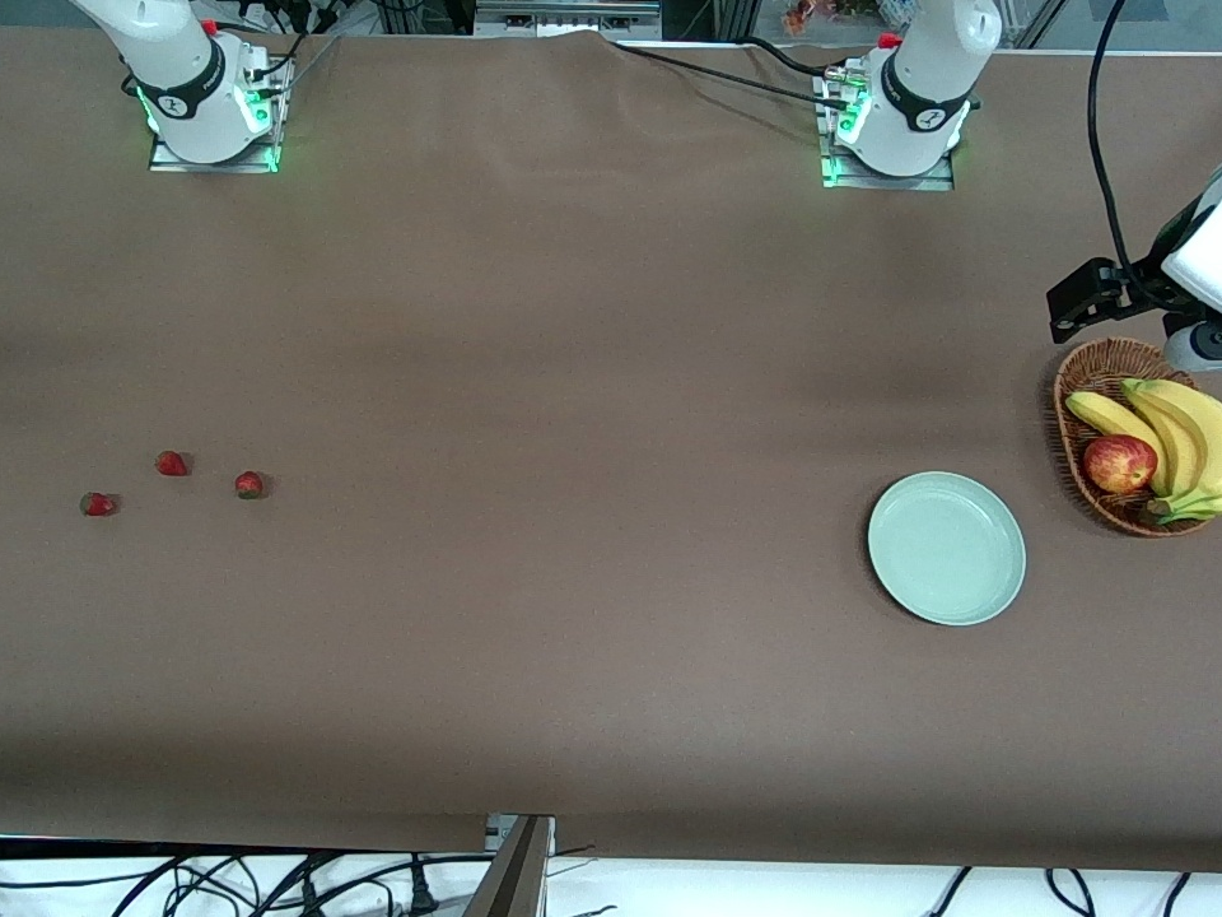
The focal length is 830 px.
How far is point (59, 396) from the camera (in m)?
1.139
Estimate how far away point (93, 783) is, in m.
0.984
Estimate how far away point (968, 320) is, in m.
1.178
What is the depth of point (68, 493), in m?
1.091
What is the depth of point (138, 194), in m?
1.241
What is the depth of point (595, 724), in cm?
100.2
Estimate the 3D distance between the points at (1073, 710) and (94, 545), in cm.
124.0
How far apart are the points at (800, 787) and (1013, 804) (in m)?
0.251
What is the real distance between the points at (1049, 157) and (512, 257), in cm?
83.7
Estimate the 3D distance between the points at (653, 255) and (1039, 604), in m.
0.688
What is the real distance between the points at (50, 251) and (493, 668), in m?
0.887
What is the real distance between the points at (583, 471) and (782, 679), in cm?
35.9
